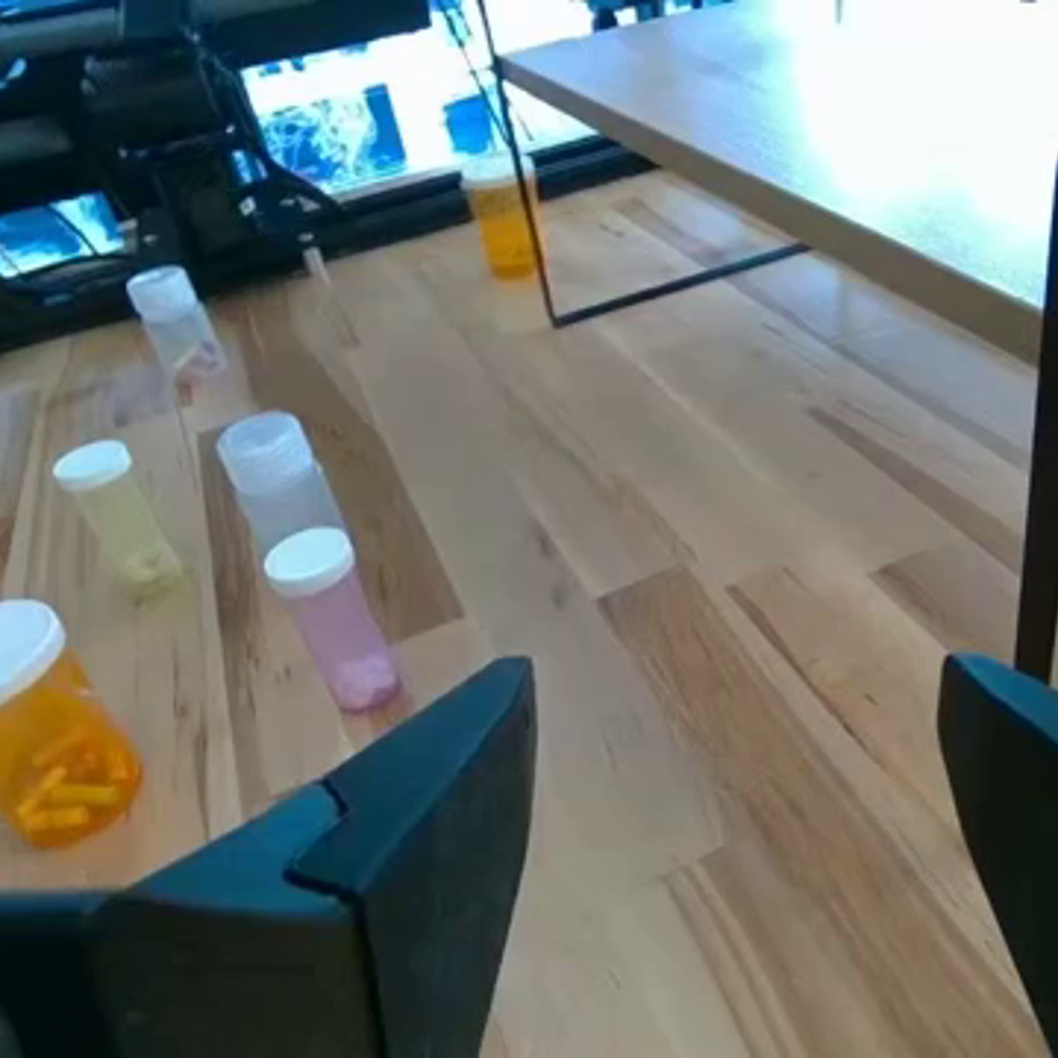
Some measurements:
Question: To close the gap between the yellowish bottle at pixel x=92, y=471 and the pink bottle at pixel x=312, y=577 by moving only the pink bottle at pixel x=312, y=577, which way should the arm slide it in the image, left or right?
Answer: left

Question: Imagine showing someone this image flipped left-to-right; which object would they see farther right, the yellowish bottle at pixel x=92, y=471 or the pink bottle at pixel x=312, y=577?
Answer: the yellowish bottle

